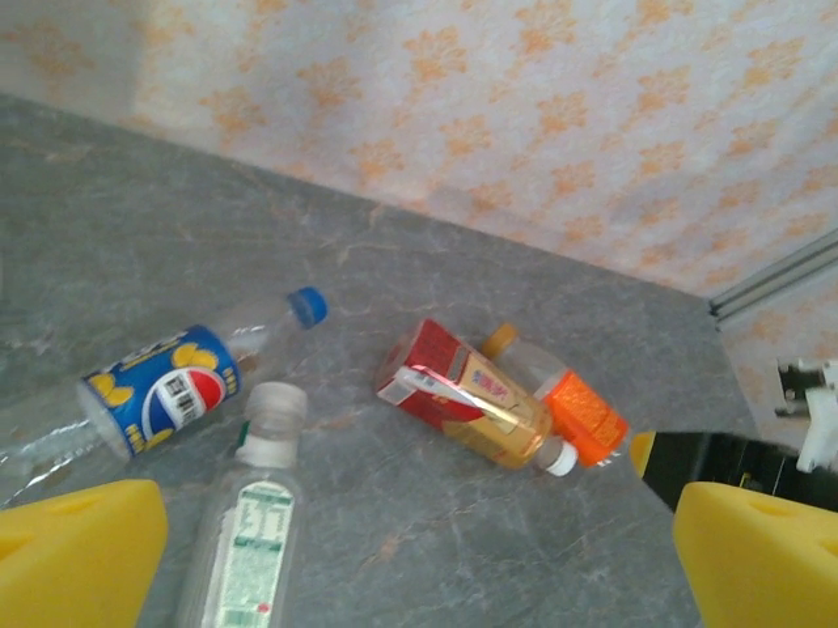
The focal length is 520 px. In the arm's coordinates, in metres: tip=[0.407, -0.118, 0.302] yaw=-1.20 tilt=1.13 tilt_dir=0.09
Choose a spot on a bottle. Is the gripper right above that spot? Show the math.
Bottle: at (242, 559)
Spot straight below the gripper: (198, 606)
Gap right in the picture ≈ 0.019 m
Gap up in the picture ≈ 0.023 m
Picture right, in the arm's axes = (cos(yaw), sin(yaw)) = (cos(-1.20), sin(-1.20)) = (0.362, -0.932)
Picture up, in the arm's axes = (-sin(yaw), cos(yaw)) = (0.932, 0.362)
Move = gap right × picture right + gap up × picture up = 0.019 × (0.362, -0.932) + 0.023 × (0.932, 0.362) = (0.028, -0.009) m
New position = tip + move = (0.407, -0.118) + (0.028, -0.009) = (0.435, -0.127) m
Distance to move = √(0.028² + (-0.009)²) = 0.029 m
Lined up (within 0.02 m)? 0.029 ≥ 0.02, so no
